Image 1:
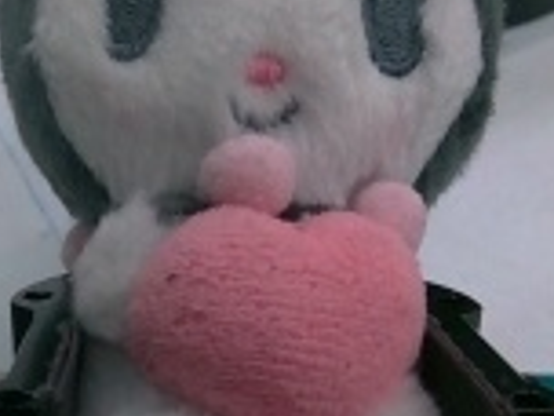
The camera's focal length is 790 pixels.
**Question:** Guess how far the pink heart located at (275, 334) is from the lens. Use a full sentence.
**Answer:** The distance from the camera to the pink heart located at (275, 334) is 6.8 centimeters.

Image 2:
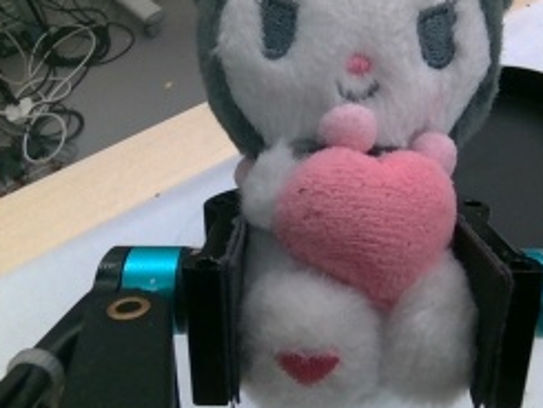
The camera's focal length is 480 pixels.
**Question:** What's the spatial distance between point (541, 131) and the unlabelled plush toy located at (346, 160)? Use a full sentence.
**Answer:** Measured point to point, point (541, 131) and the unlabelled plush toy located at (346, 160) are 36.6 centimeters apart.

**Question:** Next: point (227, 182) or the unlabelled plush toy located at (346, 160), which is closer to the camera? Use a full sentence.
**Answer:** In the depth comparison of point (227, 182) and the unlabelled plush toy located at (346, 160), the closer one is the unlabelled plush toy located at (346, 160).

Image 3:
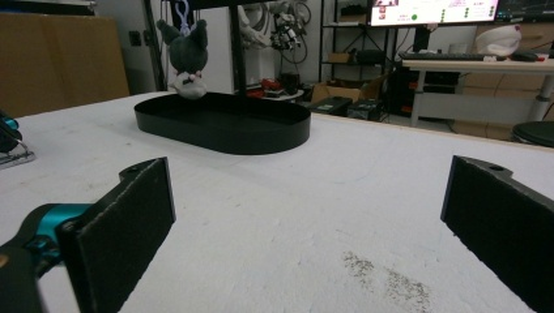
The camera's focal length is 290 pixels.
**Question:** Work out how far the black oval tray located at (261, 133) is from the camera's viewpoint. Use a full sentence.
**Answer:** From the look of it, the black oval tray located at (261, 133) is 32.7 centimeters from the camera.

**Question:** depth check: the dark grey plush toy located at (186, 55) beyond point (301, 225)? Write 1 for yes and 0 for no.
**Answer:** 1

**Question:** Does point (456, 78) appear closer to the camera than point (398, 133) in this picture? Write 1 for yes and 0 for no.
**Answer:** 0

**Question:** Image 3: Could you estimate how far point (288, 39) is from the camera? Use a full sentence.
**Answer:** The z-distance from the camera to point (288, 39) is 291.2 centimeters.

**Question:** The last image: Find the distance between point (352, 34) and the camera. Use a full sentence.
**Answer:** The estimated depth of point (352, 34) from the camera is 301.0 centimeters.

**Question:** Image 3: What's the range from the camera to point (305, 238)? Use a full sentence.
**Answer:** The distance between the lens and point (305, 238) is 20.1 centimeters.

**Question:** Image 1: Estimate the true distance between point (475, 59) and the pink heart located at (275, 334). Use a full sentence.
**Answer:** The Euclidean distance from point (475, 59) to the pink heart located at (275, 334) measures 3.1 centimeters.

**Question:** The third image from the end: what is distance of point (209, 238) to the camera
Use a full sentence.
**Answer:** Looking through the camera, point (209, 238) is about 6.9 centimeters away.

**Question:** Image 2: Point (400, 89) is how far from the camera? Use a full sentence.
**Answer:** Point (400, 89) lies at roughly 6.8 centimeters from the camera.

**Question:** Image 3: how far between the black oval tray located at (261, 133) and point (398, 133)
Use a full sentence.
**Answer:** The distance from the black oval tray located at (261, 133) to point (398, 133) is 19.9 centimeters.

